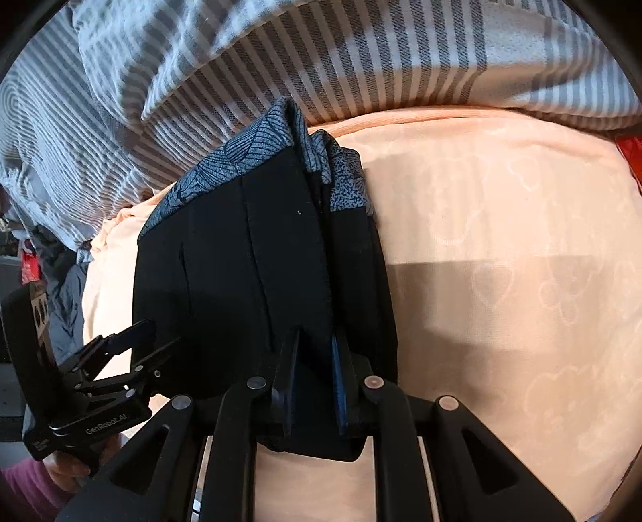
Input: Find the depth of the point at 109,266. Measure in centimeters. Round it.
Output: 37 centimetres
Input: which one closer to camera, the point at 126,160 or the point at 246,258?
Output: the point at 246,258
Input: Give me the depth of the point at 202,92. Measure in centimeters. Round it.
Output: 15 centimetres
